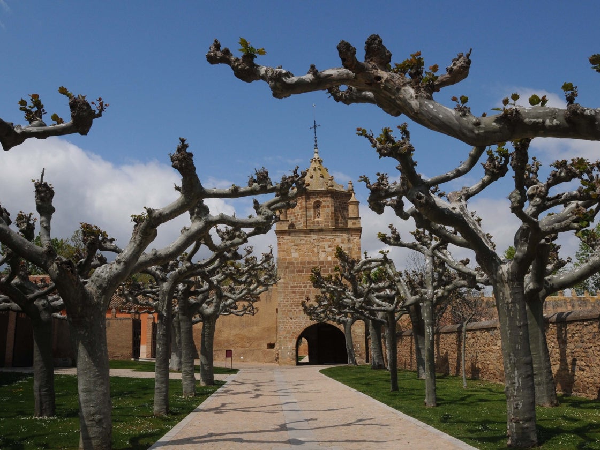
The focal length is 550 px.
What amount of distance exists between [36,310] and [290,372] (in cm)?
1895

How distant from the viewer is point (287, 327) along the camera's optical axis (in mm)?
35588

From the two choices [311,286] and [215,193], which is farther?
[311,286]

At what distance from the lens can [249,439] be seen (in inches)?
356

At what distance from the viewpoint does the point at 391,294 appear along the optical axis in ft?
58.8

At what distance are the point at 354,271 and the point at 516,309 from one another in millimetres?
10001

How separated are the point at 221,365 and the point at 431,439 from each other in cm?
2857

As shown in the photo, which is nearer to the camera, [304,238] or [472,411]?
[472,411]

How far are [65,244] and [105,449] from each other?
4606 cm

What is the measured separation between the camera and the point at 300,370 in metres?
29.3

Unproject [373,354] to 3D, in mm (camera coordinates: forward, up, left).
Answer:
(28644, -6743, -3822)

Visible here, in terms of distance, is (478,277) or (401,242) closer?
(478,277)

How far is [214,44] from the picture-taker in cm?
680

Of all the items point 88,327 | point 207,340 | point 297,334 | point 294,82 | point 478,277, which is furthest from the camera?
point 297,334

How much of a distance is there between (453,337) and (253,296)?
874 centimetres

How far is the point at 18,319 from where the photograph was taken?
87.8ft

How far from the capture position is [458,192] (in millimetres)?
9415

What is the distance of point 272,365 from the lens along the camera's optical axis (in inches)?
1398

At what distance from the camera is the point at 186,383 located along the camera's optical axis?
50.9 ft

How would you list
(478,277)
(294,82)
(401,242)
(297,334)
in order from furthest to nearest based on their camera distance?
(297,334), (401,242), (478,277), (294,82)

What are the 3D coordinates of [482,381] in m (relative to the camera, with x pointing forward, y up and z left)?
(19.21, -5.45, -6.34)

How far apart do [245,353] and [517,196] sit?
32759mm

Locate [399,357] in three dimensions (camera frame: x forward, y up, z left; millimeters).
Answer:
(31989, -7652, -5787)
